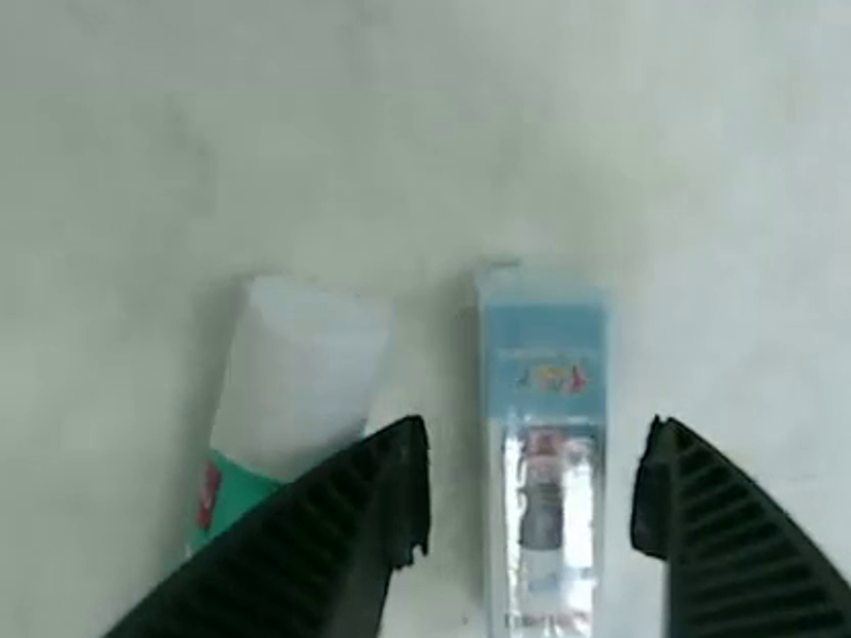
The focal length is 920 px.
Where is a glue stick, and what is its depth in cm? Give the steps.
Position in the image: (289, 379)
Endpoints: (215, 411), (348, 443)
Size in the image = sqrt((348 - 215)^2 + (443 - 411)^2) = 137 px
Actual size: about 1.9 cm
Depth = focal length * actual size / size in the image = 920 * 1.9 / 137 = 12.8 cm
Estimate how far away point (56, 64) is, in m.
0.123
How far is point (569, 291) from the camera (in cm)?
12.7
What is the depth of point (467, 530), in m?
0.145
